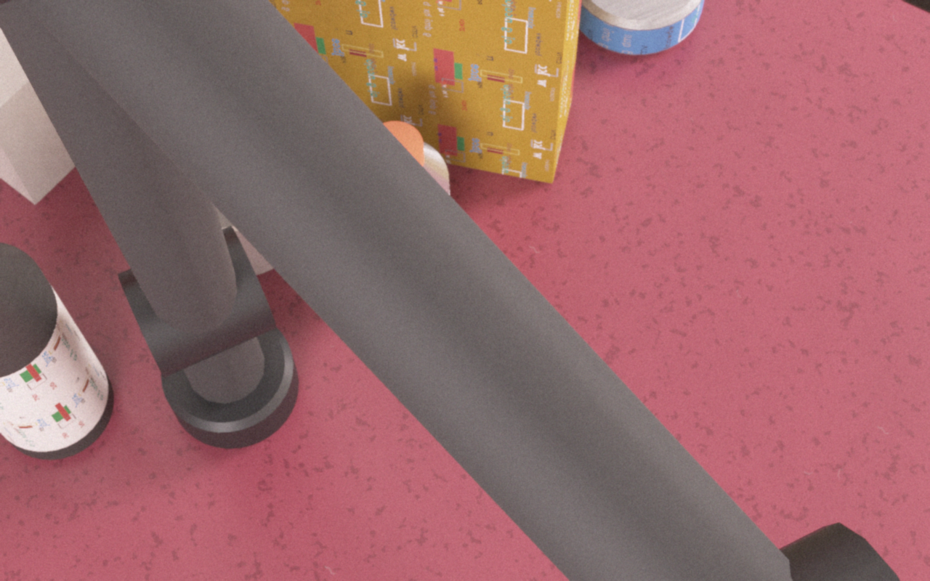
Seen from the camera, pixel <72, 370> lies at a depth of 29.5 inches.
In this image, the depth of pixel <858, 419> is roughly 32.2 inches.
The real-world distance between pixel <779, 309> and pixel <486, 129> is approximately 7.7 inches.
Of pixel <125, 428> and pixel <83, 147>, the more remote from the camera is pixel <125, 428>.
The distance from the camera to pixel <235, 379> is 30.1 inches.
